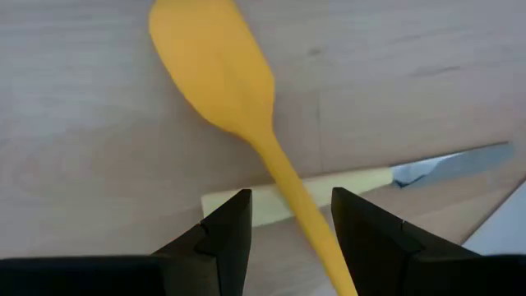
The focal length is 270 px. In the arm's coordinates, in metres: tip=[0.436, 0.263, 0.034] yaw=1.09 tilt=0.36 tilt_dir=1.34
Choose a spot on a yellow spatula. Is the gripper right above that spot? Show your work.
Yellow spatula: at (212, 58)
Going straight down, the gripper lands at: (275, 184)
Error right in the image: about -0.024 m
Error up in the image: about 0.055 m
Image right, in the arm's axes = (cos(yaw), sin(yaw)) = (cos(1.09), sin(1.09)) = (0.462, 0.887)
Image up, in the arm's axes = (-sin(yaw), cos(yaw)) = (-0.887, 0.462)
Move = error right * image right + error up * image up = -0.024 * (0.462, 0.887) + 0.055 * (-0.887, 0.462) = (-0.060, 0.004) m
New position = tip + move = (0.436, 0.263) + (-0.060, 0.004) = (0.376, 0.267) m
Length of the move = sqrt((-0.060)^2 + 0.004^2) = 0.060 m
Lined up (within 0.02 m)? 0.060 >= 0.02, so no
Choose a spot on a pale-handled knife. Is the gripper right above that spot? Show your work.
Pale-handled knife: at (421, 173)
Going straight down, the gripper lands at: (275, 184)
Error right in the image: about 0.103 m
Error up in the image: about -0.010 m (as if seen from straight overhead; perspective puts the point's pixel above the landing spot)
Image right, in the arm's axes = (cos(yaw), sin(yaw)) = (cos(1.09), sin(1.09)) = (0.462, 0.887)
Image up, in the arm's axes = (-sin(yaw), cos(yaw)) = (-0.887, 0.462)
Move = error right * image right + error up * image up = 0.103 * (0.462, 0.887) + (-0.010) * (-0.887, 0.462) = (0.056, 0.087) m
New position = tip + move = (0.436, 0.263) + (0.056, 0.087) = (0.492, 0.350) m
Length of the move = sqrt(0.056^2 + 0.087^2) = 0.103 m
Lined up (within 0.02 m)? 0.103 >= 0.02, so no
